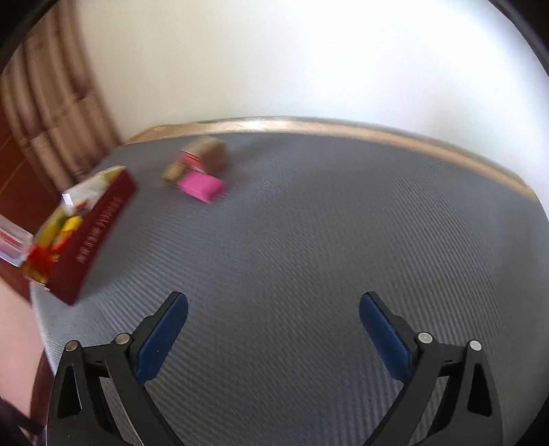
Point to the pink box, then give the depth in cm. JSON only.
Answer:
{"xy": [202, 185], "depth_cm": 24.1}

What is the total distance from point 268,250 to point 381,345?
0.405ft

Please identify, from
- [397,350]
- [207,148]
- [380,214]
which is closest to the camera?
[397,350]

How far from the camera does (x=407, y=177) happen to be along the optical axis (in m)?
0.225

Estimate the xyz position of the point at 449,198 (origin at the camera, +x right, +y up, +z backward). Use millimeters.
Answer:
(218, 42, -193)

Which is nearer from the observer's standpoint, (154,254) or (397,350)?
(397,350)

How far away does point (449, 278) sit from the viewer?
0.444 feet

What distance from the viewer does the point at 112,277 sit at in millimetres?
188

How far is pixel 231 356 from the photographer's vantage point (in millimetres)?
128

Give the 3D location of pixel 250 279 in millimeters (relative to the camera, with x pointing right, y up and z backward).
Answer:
(-18, -37, -167)

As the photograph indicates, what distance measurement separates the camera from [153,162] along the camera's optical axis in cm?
38.2

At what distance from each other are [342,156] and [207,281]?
0.231 m

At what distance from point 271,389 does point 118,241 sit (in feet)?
0.819

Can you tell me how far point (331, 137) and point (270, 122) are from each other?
0.138 m

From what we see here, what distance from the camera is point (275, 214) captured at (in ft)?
0.687

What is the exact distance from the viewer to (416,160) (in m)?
0.248

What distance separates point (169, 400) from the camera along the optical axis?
10.5 centimetres

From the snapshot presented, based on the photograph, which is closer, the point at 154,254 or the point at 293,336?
the point at 293,336
